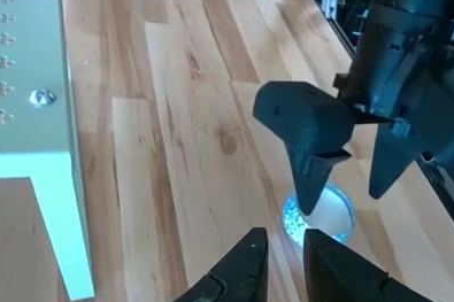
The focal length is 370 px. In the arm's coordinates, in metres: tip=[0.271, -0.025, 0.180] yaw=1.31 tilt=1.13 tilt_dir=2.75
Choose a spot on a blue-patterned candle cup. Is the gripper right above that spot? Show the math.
Blue-patterned candle cup: at (332, 218)
Where the gripper would land: below the picture
Offset right in the picture ≈ 0.097 m
Offset up in the picture ≈ 0.145 m
Picture right, in the arm's axes = (cos(yaw), sin(yaw)) = (cos(1.31), sin(1.31)) = (0.258, 0.966)
Picture up, in the arm's axes = (-sin(yaw), cos(yaw)) = (-0.966, 0.258)
Move = offset right · picture right + offset up · picture up = 0.097 · (0.258, 0.966) + 0.145 · (-0.966, 0.258) = (-0.115, 0.131) m
Goal = tip + move = (0.271, -0.025) + (-0.115, 0.131) = (0.156, 0.106) m
Distance to move = √((-0.115)² + 0.131²) = 0.174 m
Lined up (within 0.02 m)? 0.174 ≥ 0.02, so no
